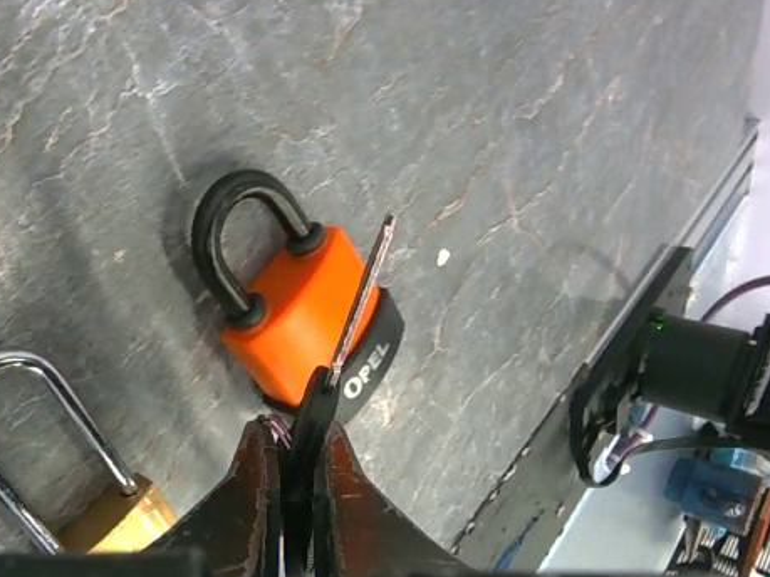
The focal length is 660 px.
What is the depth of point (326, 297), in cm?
16.6
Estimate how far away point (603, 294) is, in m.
0.393
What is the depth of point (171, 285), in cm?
15.4
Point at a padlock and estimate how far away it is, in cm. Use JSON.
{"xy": [284, 321], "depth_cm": 15.9}
